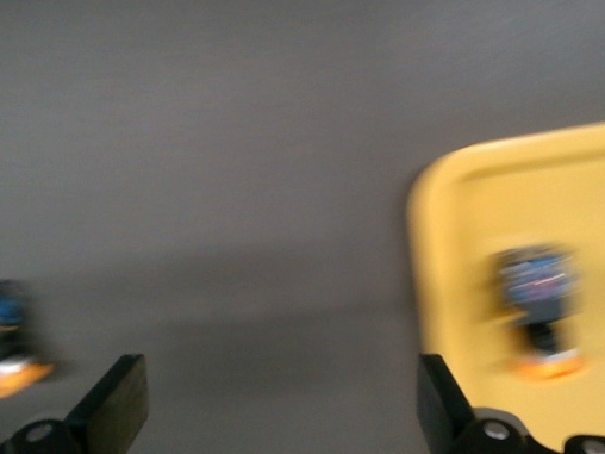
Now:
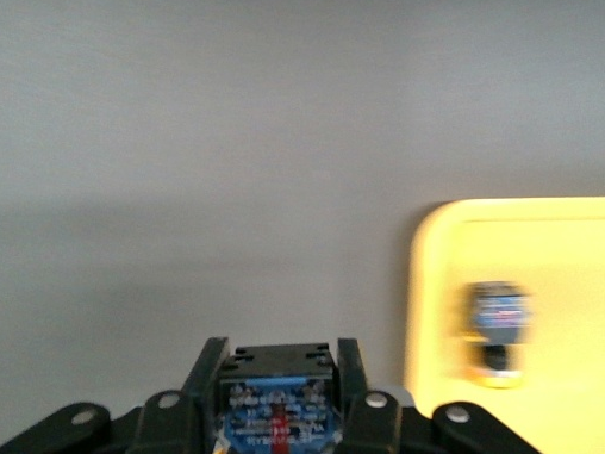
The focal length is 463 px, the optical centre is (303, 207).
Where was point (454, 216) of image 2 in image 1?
[454, 170]
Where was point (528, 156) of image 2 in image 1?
[537, 85]
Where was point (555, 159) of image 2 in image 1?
[574, 82]
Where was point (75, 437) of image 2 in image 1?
on the gripper
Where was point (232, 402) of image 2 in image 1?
moved
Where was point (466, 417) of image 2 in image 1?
on the gripper
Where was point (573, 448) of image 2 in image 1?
out of view
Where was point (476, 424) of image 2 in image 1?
on the gripper
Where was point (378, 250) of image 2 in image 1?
[373, 228]
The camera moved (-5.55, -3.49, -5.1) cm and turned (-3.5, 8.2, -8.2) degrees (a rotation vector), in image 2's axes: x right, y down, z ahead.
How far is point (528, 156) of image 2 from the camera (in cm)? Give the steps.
Same point in image 1: (537, 85)
Lens distortion: small
With the camera's turn undone = (537, 85) rotated by (3.5, -8.2, 8.2) degrees = (478, 92)
Disparity in y = 92 − 156 = -64 px
Pixels from centre = 92 − 207 = -115 px
Depth = (focal length × move down − pixels from centre × move ahead) / disparity = (463 × (-3.49) − (-115) × (-5.1)) / (-64) = (-1615.87 − 586.5) / (-64) = -2202.37 / (-64) = 34.4 cm
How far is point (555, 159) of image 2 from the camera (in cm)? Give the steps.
Same point in image 1: (574, 82)
Lens distortion: small
With the camera's turn undone = (574, 82) rotated by (3.5, -8.2, 8.2) degrees = (511, 95)
Disparity in y = 95 − 159 = -64 px
Pixels from centre = 95 − 207 = -112 px
Depth = (focal length × move down − pixels from centre × move ahead) / disparity = (463 × (-3.49) − (-112) × (-5.1)) / (-64) = (-1615.87 − 571.2) / (-64) = -2187.07 / (-64) = 34.2 cm
